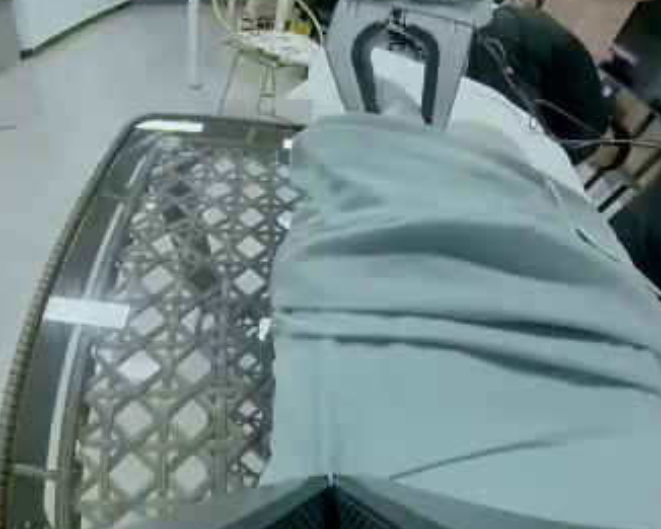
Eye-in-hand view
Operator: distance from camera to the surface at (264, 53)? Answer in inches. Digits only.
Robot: 44.7
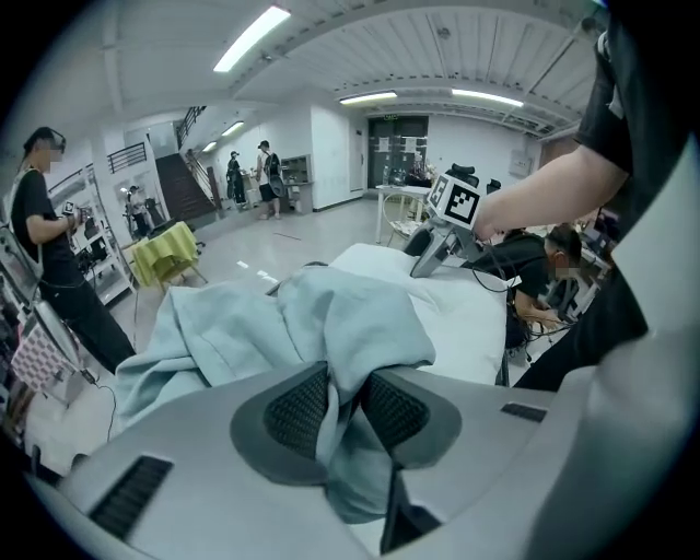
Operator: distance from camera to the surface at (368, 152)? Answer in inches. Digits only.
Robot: 180.2
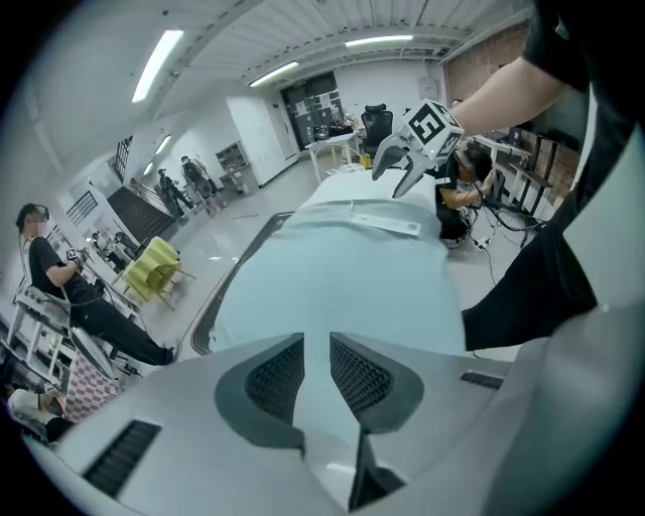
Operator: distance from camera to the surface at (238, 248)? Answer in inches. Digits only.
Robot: 74.3
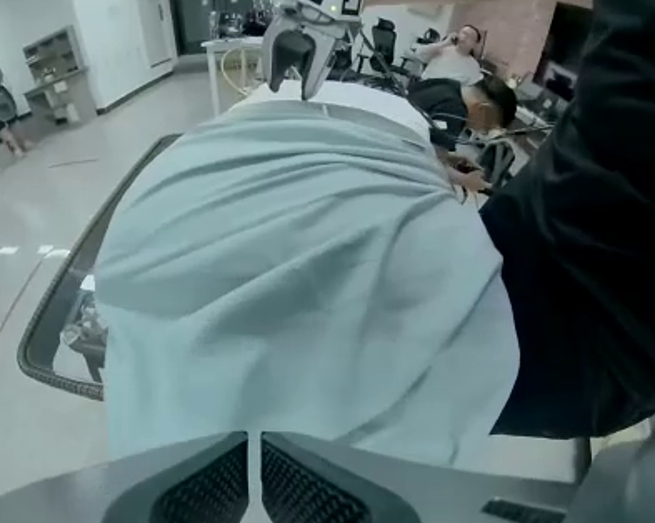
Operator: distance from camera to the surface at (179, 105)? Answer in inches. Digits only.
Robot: 100.7
